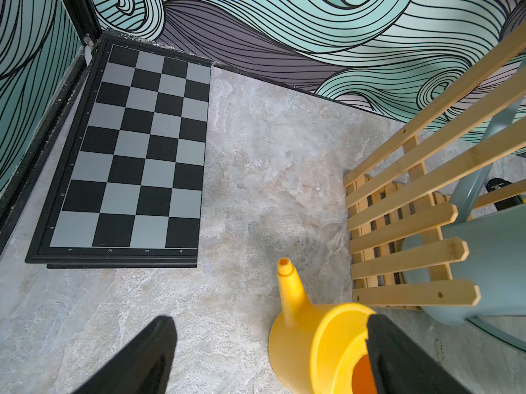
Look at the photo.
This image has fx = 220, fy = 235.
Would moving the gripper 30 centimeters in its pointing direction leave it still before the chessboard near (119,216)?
no
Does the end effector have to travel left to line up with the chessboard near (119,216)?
yes
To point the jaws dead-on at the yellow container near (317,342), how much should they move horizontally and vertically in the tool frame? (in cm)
Move the gripper 4.2 centimeters right and 11.0 centimeters down.
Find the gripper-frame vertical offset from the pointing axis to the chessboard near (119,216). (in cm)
For the arm to point straight at the chessboard near (119,216), its up/down shift in the gripper's own frame is 4.1 centimeters down.
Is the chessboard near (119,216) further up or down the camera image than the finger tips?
In the camera image, the chessboard near (119,216) appears further up.
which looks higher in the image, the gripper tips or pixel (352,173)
Pixel (352,173) is higher in the image.
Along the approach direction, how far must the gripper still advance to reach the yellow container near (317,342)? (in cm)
Close to 6.2 centimeters.
